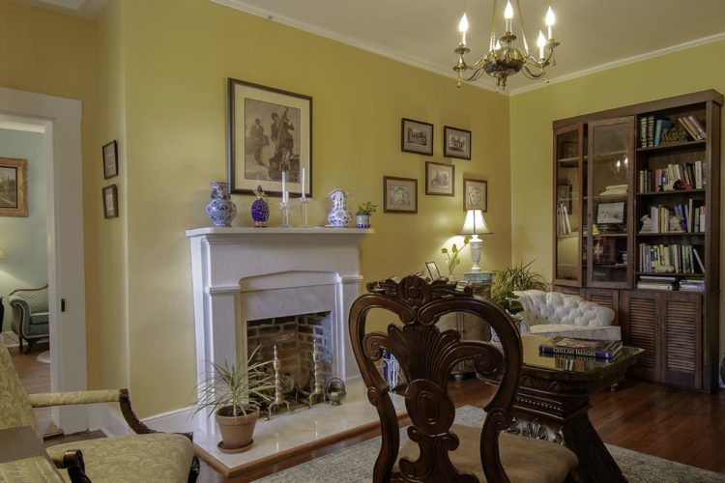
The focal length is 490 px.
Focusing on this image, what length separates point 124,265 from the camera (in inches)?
116

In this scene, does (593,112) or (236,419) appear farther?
(593,112)

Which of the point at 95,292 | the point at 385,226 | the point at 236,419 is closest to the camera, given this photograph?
the point at 236,419

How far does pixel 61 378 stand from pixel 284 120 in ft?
7.45

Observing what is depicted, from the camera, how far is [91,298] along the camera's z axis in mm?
3324

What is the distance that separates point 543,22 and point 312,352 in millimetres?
3043

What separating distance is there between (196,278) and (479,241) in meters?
2.74

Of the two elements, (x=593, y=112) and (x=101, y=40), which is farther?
(x=593, y=112)

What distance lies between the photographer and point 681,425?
3215mm

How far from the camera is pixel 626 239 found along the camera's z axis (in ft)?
14.3

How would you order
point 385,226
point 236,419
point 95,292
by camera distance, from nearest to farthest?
point 236,419 → point 95,292 → point 385,226

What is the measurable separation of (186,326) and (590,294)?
352 centimetres

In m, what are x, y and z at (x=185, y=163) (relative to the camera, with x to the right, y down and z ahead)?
(-1.13, -0.49, 3.12)

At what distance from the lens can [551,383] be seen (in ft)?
6.70

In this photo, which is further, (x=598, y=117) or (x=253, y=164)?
(x=598, y=117)

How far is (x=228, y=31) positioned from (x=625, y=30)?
3.06 meters

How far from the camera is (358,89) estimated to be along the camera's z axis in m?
4.06

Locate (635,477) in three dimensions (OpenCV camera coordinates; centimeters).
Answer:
(139, 121, 250)

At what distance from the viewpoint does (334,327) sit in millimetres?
3674

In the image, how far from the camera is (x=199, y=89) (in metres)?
3.17

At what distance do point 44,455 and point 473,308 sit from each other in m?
1.09

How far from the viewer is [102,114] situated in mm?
3234

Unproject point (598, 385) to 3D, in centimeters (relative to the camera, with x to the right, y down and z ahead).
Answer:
(99, 60, 204)
